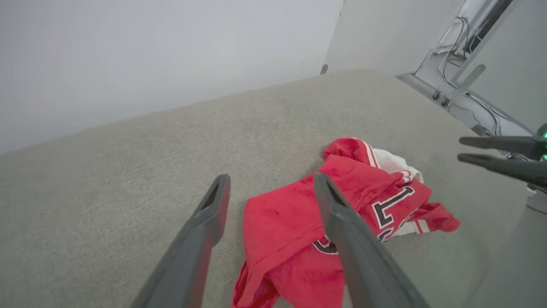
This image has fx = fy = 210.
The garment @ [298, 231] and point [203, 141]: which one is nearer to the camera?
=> garment @ [298, 231]
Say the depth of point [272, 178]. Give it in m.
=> 0.298
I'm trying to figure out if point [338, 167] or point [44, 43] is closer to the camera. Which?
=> point [338, 167]
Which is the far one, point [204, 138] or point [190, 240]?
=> point [204, 138]
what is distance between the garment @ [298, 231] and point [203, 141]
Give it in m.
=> 0.202
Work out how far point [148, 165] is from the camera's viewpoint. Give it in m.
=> 0.291
